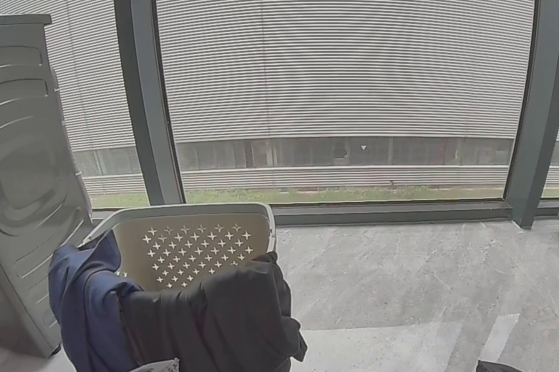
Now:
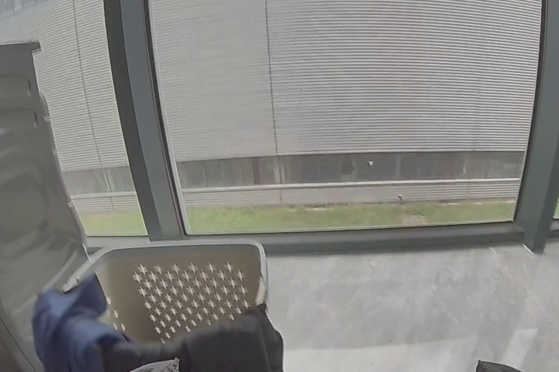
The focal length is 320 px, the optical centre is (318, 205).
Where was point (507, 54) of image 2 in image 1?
[499, 39]
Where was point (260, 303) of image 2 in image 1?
[270, 252]
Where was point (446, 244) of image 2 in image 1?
[437, 219]
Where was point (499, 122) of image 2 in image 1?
[491, 107]
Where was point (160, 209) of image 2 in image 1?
[163, 182]
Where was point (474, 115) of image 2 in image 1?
[466, 96]
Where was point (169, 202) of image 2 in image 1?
[171, 176]
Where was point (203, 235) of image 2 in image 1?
[205, 205]
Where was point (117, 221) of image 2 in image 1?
[113, 200]
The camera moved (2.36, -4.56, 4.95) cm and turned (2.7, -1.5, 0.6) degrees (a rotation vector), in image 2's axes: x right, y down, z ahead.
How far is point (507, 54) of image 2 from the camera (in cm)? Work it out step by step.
Same point in image 1: (499, 39)
Lens distortion: too large to triangulate
Depth ~ 101.5 cm
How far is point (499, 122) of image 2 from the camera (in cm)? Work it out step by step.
Same point in image 1: (491, 107)
Lens distortion: too large to triangulate
Depth ~ 112.5 cm
